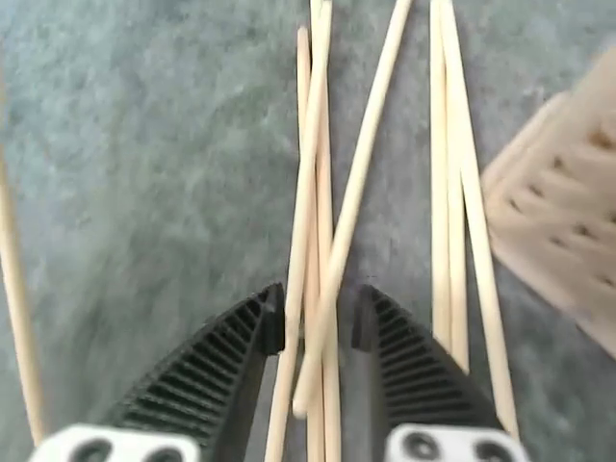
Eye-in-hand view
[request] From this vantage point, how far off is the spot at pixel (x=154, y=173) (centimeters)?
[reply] 19.9
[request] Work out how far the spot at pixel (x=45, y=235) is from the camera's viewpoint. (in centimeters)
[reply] 20.1
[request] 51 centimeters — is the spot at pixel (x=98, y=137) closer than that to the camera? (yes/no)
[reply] yes
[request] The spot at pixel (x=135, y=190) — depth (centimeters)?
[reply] 19.9
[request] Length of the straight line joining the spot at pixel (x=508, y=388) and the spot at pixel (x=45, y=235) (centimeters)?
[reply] 20.3
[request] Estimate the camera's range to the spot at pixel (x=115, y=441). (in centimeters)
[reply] 7.2
